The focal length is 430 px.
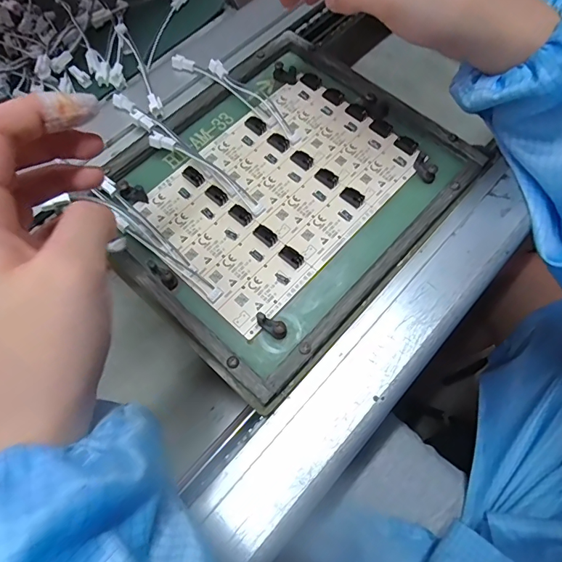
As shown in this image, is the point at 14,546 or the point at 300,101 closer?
the point at 14,546

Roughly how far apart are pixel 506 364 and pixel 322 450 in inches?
16.17

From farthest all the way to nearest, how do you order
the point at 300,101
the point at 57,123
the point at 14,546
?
the point at 300,101
the point at 57,123
the point at 14,546

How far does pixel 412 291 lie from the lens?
27.7 cm

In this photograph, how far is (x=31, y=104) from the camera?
173 millimetres

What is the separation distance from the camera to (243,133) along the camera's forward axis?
1.093 ft

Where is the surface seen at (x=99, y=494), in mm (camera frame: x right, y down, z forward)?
(-58, 68, 137)

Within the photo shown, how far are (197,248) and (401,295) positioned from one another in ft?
0.459

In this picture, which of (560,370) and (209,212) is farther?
(560,370)

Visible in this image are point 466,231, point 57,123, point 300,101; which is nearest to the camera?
point 57,123

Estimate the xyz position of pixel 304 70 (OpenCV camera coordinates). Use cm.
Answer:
(2.0, -18.1, 36.9)

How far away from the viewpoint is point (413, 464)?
0.429 m

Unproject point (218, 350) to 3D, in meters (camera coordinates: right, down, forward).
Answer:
(-0.037, 0.042, 0.259)

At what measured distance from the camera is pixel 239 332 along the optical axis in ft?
0.898

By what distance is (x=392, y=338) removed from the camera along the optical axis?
0.860 ft

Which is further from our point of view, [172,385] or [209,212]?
[172,385]

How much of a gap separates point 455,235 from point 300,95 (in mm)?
168

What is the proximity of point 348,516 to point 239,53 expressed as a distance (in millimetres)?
417

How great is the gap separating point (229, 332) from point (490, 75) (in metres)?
0.229

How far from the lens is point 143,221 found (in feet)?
0.969

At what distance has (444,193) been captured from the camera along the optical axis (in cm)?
30.5

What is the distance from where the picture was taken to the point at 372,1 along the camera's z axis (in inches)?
9.79

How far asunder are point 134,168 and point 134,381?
0.174 meters
